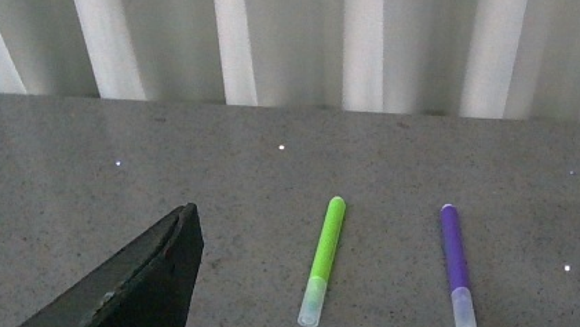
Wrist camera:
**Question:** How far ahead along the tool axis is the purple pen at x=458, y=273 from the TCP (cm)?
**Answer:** It's 24.2 cm.

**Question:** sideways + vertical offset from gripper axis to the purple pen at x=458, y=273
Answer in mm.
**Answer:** To center the purple pen at x=458, y=273 on the tool axis, the gripper moves 65 mm to the right and 265 mm down.

